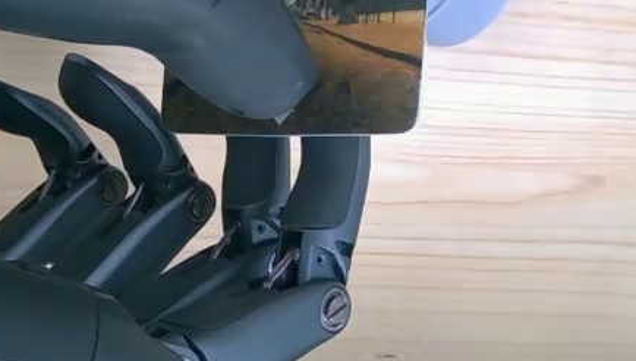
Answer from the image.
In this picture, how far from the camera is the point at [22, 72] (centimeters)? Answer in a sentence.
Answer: The estimated depth of the point at [22, 72] from the camera is 22.9 centimetres.
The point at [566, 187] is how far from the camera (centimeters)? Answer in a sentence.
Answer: From the lens, the point at [566, 187] is about 27.1 centimetres away.
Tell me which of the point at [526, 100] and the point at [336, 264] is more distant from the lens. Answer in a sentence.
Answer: Comparing how far the point at [526, 100] and the point at [336, 264] are from the camera, the farther is the point at [526, 100].
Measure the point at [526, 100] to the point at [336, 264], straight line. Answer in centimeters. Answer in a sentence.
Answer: The distance of the point at [526, 100] from the point at [336, 264] is about 14.2 centimetres.
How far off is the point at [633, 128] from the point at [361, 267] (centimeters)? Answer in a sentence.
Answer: The real-world distance between the point at [361, 267] and the point at [633, 128] is approximately 12.7 centimetres.
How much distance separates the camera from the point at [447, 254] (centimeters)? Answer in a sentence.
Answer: Looking through the camera, the point at [447, 254] is about 28.8 centimetres away.
